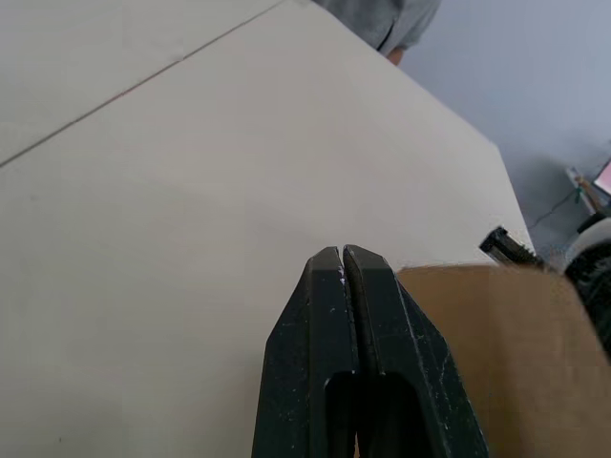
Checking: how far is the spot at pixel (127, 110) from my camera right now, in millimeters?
202mm
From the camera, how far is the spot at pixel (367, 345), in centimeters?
6.1cm
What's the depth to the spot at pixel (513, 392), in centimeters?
7.3cm
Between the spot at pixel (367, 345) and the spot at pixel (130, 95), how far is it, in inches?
8.2in
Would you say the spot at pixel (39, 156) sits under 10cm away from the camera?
no
